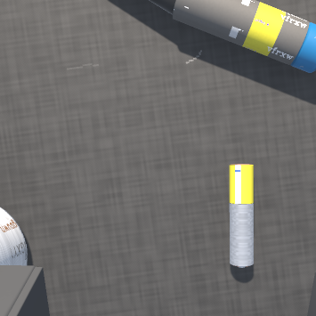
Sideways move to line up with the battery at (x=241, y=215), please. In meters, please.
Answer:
Right 0.026 m.
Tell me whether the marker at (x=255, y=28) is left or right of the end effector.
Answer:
Right.
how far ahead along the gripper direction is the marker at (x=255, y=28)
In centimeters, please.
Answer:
Roughly 9.1 cm.
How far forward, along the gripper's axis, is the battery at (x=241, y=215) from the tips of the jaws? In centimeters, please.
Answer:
Roughly 7.0 cm.
